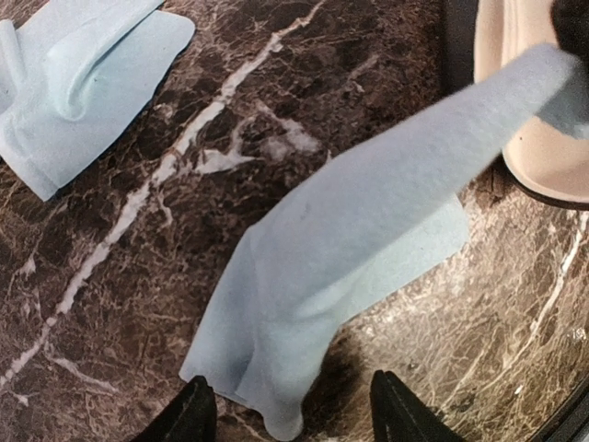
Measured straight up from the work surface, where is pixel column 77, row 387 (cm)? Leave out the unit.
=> 0.0
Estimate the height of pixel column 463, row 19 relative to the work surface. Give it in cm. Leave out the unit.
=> 5.0
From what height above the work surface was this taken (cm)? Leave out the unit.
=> 10.8
